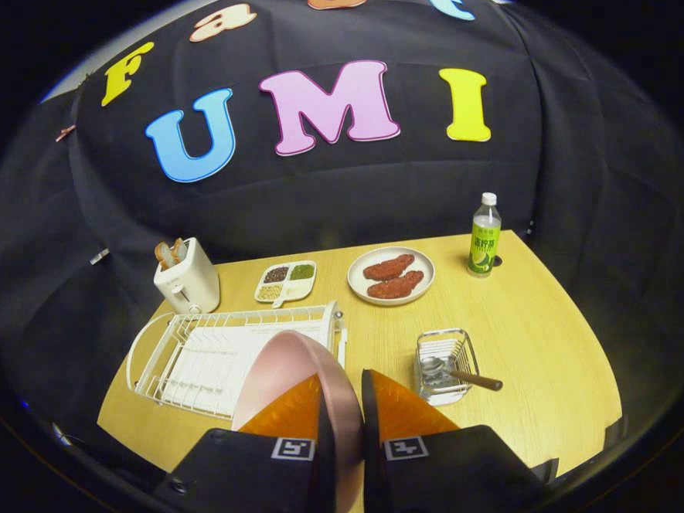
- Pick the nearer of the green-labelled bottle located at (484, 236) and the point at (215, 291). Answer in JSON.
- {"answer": "green-labelled bottle located at (484, 236)"}
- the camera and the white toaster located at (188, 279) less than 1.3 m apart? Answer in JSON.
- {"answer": true}
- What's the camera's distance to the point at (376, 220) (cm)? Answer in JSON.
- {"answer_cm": 73.4}
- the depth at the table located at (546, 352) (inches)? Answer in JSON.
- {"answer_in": 11.9}
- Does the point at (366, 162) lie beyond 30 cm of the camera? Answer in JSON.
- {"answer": true}
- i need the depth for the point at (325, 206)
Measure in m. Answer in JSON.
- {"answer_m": 0.706}
